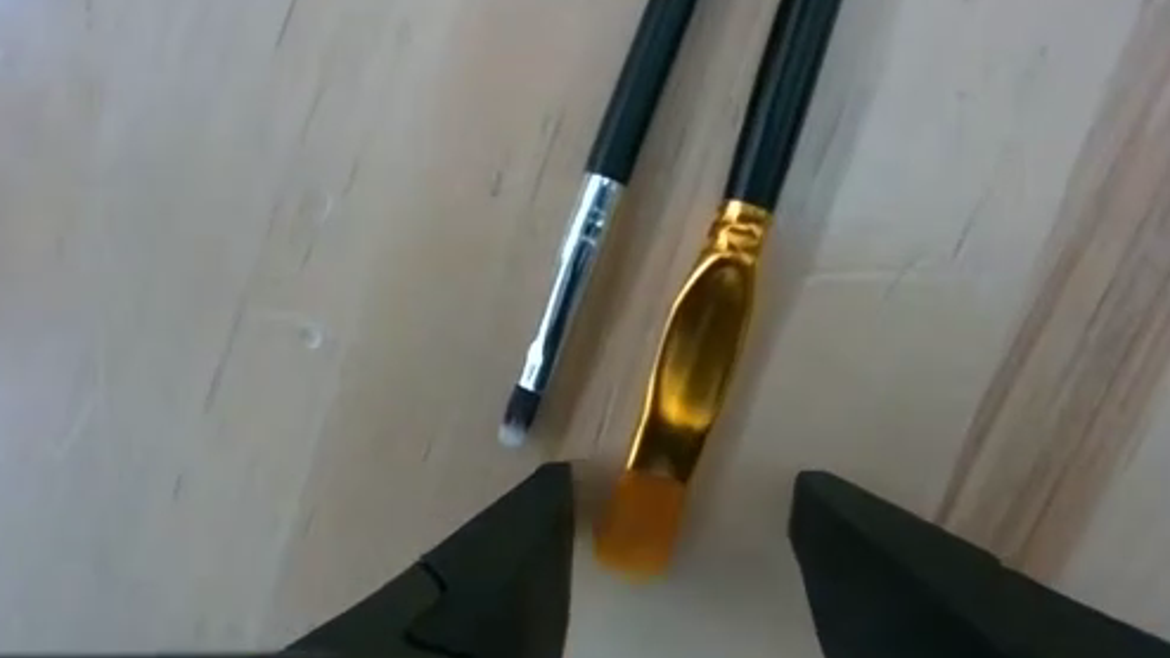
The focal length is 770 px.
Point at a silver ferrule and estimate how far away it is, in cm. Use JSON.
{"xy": [602, 190], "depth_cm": 8.9}
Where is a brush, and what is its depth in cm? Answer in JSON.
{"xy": [702, 330], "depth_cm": 9.1}
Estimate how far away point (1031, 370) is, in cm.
9.1
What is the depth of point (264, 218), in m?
0.094
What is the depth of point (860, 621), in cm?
8.5
